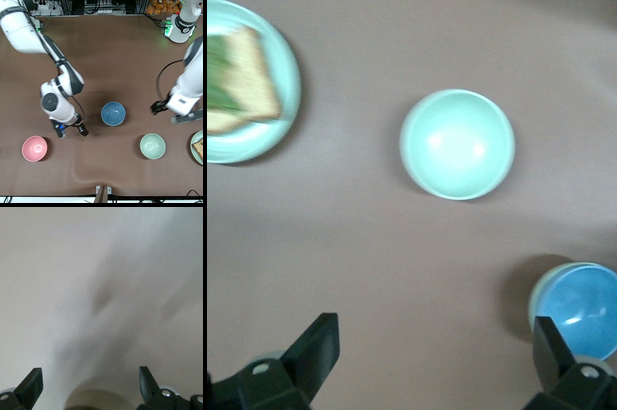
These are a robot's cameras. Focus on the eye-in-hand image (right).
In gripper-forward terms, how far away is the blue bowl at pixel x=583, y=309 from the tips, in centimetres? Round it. About 30 cm.
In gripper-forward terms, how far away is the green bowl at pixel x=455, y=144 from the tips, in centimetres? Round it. About 30 cm.
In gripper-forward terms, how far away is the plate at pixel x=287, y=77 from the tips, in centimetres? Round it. About 28 cm.
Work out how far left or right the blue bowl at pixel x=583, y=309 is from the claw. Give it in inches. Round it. Right 8 in.
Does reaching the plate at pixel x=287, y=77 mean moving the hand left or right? Left.
